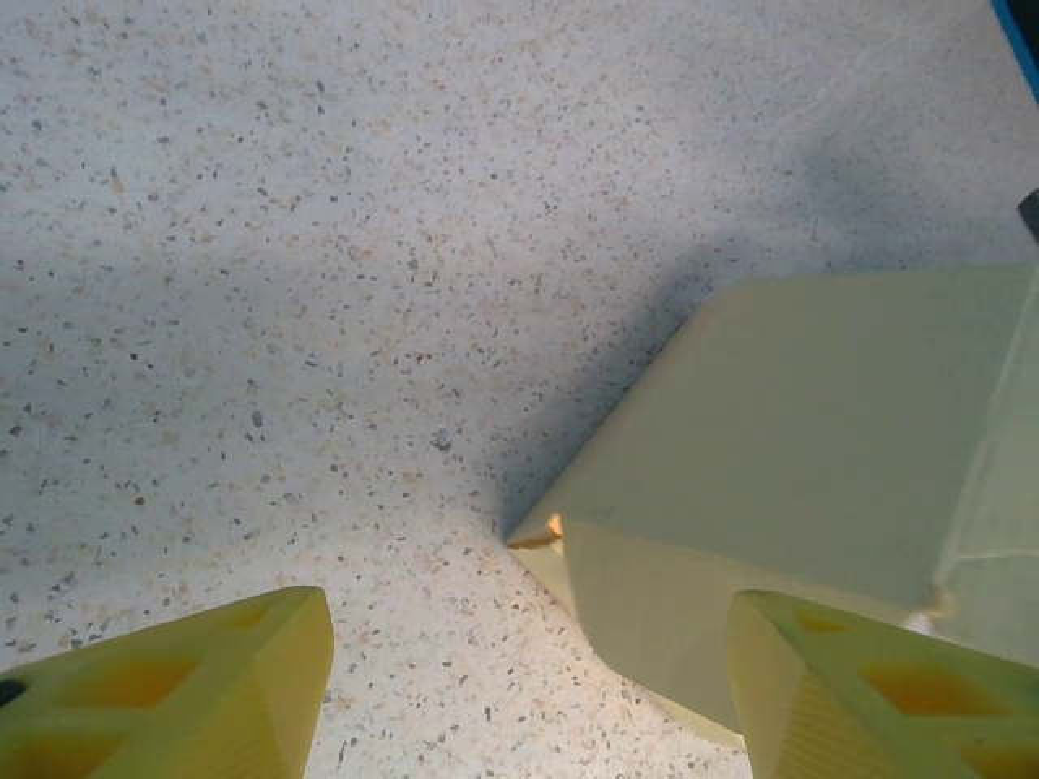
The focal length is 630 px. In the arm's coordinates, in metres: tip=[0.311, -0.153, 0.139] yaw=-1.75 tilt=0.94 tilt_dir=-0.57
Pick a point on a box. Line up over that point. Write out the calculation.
Box: at (812, 422)
Spot straight below the gripper: (347, 625)
Offset right in the image ≈ 0.112 m
Offset up in the image ≈ 0.057 m
Image right, in the arm's axes = (cos(yaw), sin(yaw)) = (cos(-1.75), sin(-1.75)) = (-0.178, -0.984)
Image up, in the arm's axes = (-sin(yaw), cos(yaw)) = (0.984, -0.178)
Move = offset right · image right + offset up · image up = 0.112 · (-0.178, -0.984) + 0.057 · (0.984, -0.178) = (0.036, -0.120) m
Target = tip + move = (0.311, -0.153) + (0.036, -0.120) = (0.347, -0.273) m
Distance to move = √(0.036² + (-0.120)²) = 0.125 m
Lined up to begin with (within 0.02 m)? 0.125 ≥ 0.02, so no
